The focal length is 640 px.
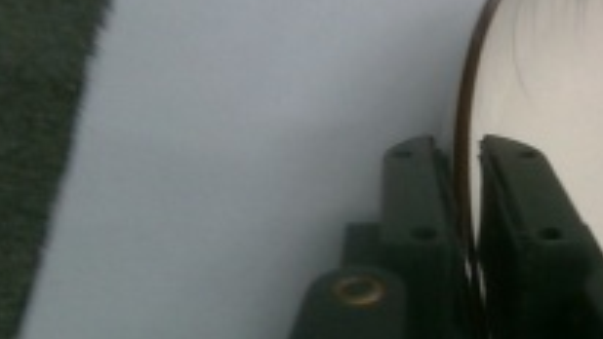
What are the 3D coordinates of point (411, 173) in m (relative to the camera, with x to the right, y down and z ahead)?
(0.016, 0.001, 0.093)

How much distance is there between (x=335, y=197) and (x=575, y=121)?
0.070m

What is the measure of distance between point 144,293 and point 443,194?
0.157 feet

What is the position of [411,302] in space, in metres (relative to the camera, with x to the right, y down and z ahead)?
(0.014, 0.016, 0.076)

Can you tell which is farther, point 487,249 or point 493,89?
point 493,89

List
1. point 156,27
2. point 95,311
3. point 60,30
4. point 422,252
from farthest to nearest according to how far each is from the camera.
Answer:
point 60,30
point 156,27
point 95,311
point 422,252

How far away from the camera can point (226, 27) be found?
4.98 inches

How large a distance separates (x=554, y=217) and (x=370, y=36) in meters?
0.076

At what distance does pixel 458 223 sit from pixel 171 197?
4.8 cm

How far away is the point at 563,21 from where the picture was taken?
0.151 m

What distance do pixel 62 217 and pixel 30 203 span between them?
2.211ft

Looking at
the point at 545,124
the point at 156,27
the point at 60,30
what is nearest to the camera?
the point at 156,27

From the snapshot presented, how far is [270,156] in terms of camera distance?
0.391ft

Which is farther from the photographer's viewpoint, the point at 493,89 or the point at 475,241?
the point at 493,89

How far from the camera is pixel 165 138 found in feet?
0.369

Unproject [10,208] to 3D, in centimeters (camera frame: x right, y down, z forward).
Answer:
(-30.0, 4.1, 71.9)

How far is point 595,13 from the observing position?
15.5 cm

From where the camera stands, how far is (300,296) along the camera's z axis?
0.111 m

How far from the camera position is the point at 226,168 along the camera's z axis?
0.115 meters

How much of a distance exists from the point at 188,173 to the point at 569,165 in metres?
0.087

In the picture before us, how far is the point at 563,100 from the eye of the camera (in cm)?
14.9

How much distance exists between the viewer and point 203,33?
0.406ft

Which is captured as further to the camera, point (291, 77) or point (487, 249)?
point (291, 77)
